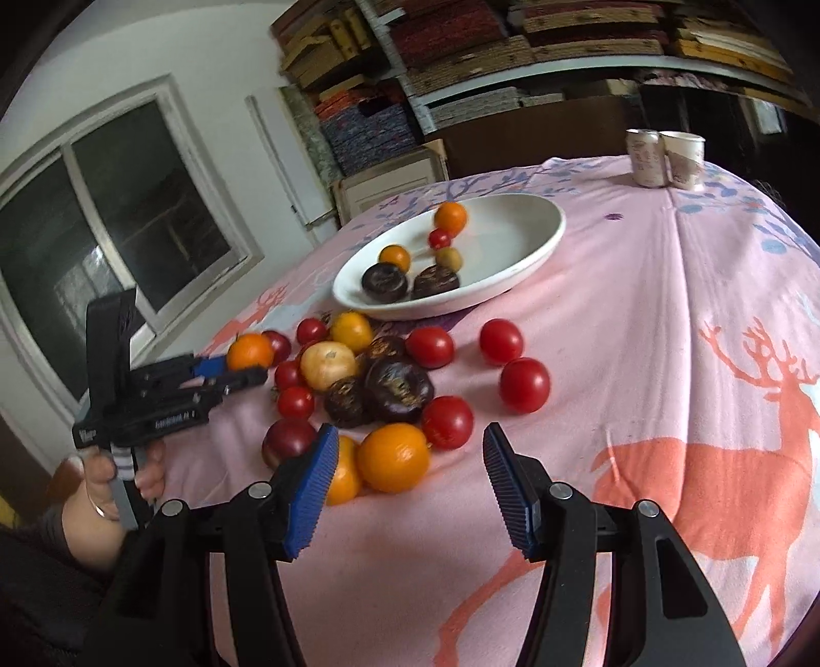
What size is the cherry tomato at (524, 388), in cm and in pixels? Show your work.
True span ≈ 2.9 cm
Endpoints: (524, 357), (524, 413)
Span in the image = 413 − 357 = 56 px
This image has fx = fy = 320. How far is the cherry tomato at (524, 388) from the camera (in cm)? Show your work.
Depth = focal length × true span / span in the image = 320 × 2.9 / 56 = 16.6 cm
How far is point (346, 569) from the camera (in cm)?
12.4
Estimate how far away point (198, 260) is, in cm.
117.3
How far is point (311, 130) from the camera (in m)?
1.380
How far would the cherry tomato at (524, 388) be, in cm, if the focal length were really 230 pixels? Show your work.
Depth = focal length × true span / span in the image = 230 × 2.9 / 56 = 11.9 cm
